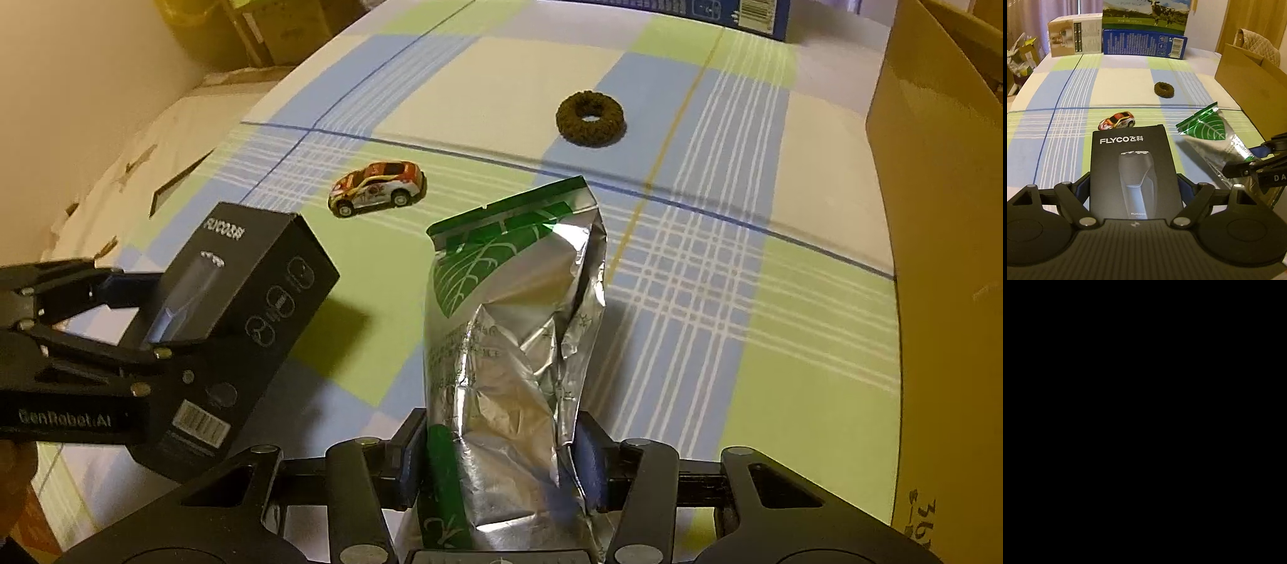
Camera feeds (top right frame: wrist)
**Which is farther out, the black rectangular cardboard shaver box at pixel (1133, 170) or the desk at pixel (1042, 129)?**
the desk

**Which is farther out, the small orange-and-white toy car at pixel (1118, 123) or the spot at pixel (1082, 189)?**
the small orange-and-white toy car at pixel (1118, 123)

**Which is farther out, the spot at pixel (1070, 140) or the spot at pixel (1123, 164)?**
the spot at pixel (1070, 140)

